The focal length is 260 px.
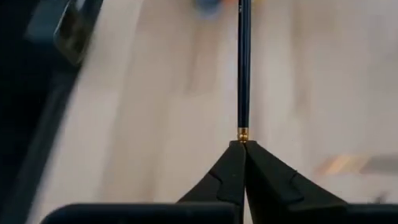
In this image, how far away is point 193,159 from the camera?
0.24 m

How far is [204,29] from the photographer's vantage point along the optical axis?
29.4 cm

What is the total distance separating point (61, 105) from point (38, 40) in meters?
0.06

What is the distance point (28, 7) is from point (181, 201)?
0.34 m

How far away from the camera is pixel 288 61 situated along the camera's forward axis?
0.28 m

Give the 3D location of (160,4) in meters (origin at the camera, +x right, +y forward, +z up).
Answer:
(-0.045, 0.307, 0.129)

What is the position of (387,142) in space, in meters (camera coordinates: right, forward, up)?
(0.191, 0.246, -0.031)

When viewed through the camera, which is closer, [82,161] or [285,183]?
[285,183]

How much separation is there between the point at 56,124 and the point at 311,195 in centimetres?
24.6

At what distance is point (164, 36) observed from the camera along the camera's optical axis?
0.29m

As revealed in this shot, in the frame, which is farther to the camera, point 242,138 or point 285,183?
point 242,138

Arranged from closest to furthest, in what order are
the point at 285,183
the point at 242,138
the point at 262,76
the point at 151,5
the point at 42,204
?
the point at 285,183 < the point at 242,138 < the point at 42,204 < the point at 262,76 < the point at 151,5

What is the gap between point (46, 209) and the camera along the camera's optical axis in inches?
8.61

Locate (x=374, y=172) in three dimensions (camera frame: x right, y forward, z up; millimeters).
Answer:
(169, 234, -58)

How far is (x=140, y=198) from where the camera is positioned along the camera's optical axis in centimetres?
22.3

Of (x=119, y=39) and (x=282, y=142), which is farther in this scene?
(x=119, y=39)

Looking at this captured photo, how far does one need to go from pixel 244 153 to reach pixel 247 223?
0.15 metres

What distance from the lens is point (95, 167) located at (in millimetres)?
233

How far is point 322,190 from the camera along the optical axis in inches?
2.46

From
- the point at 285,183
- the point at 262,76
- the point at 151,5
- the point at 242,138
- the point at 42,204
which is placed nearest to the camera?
the point at 285,183

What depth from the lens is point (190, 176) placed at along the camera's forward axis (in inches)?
9.08

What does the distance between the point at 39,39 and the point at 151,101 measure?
0.11 m

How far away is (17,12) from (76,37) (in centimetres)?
10.0
